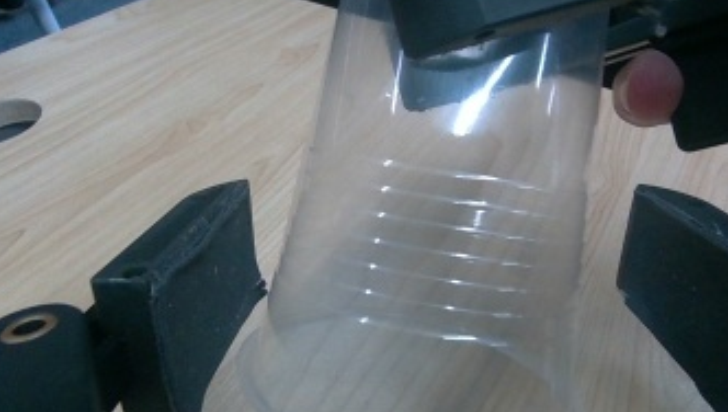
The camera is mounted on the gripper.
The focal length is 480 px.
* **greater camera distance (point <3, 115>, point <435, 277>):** point <3, 115>
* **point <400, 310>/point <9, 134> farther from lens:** point <9, 134>
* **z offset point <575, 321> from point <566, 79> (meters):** 0.14
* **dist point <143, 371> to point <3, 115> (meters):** 0.33
